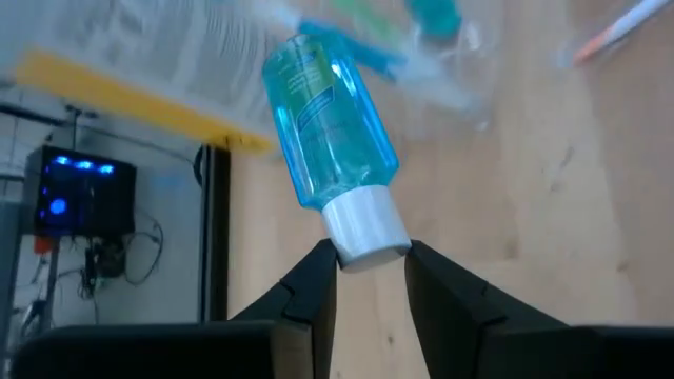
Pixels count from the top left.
Q1. Set the gripper width for the small blue bottle at (335, 143): how wide is it?
A1. 0.032 meters

Q2. Tell me the distance from the viewpoint to the small blue bottle at (335, 143).
A2. 0.098 meters

